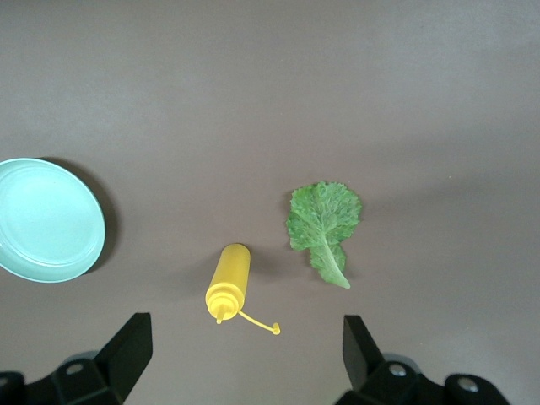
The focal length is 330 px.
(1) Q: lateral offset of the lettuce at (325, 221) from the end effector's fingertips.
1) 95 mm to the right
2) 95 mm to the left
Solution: 1)
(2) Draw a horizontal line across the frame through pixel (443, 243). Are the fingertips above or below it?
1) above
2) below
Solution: 2)
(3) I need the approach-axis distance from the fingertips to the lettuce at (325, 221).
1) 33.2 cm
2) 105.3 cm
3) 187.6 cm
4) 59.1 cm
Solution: 1)
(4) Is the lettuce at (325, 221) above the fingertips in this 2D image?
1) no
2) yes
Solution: 2)
